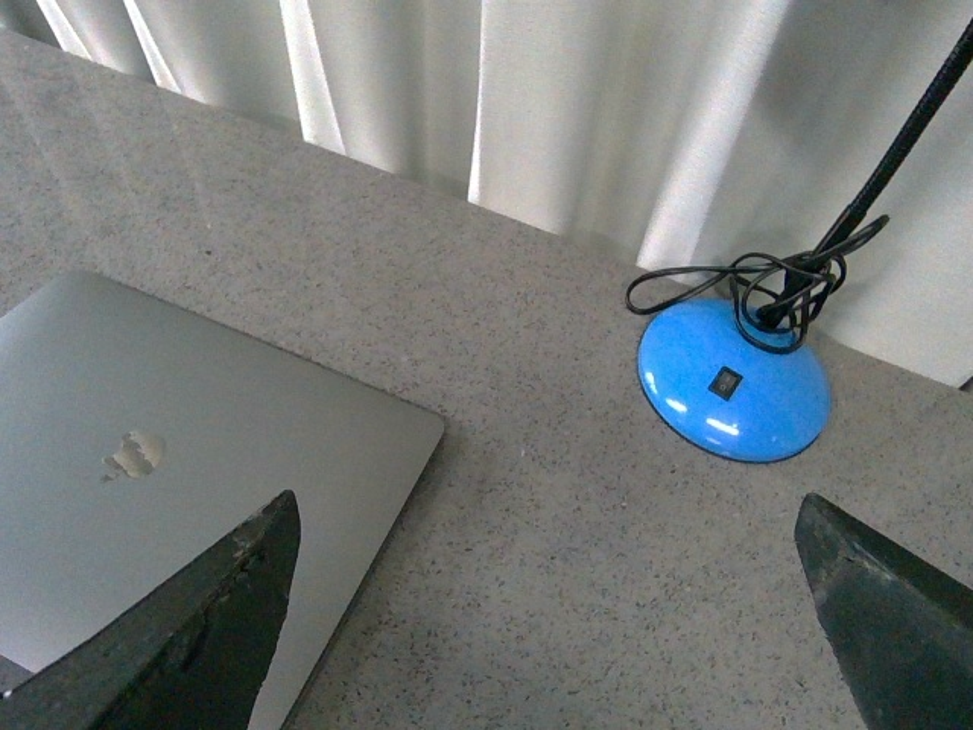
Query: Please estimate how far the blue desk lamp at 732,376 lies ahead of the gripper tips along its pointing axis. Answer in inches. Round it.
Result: ~11 inches
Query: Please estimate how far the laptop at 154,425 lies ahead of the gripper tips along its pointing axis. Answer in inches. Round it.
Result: ~9 inches
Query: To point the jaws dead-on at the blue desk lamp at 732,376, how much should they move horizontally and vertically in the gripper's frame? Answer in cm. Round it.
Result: right: 15 centimeters / down: 13 centimeters
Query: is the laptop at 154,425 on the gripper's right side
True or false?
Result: false
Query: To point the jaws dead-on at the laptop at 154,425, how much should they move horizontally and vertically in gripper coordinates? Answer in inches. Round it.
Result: left: 8 inches / down: 6 inches
